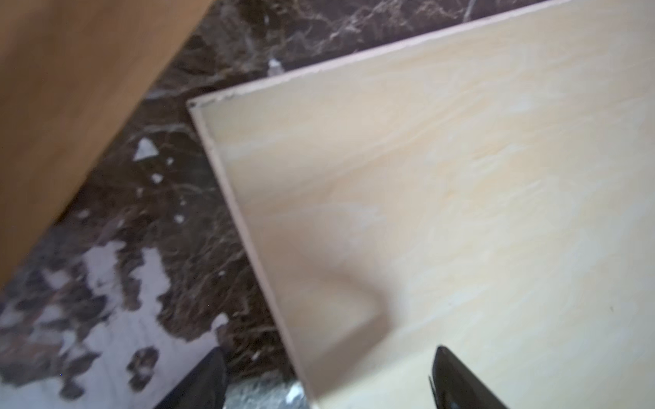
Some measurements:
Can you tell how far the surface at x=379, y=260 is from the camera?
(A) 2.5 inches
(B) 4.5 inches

B

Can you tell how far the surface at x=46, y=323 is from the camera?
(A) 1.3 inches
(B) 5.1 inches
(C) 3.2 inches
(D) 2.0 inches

C

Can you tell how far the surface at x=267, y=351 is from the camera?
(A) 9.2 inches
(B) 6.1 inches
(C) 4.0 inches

C

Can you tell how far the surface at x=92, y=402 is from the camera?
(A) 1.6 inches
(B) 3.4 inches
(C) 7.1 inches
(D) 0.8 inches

B

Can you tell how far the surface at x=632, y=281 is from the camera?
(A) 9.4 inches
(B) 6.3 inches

B

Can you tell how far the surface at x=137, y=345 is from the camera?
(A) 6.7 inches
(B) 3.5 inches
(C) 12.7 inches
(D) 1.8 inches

B

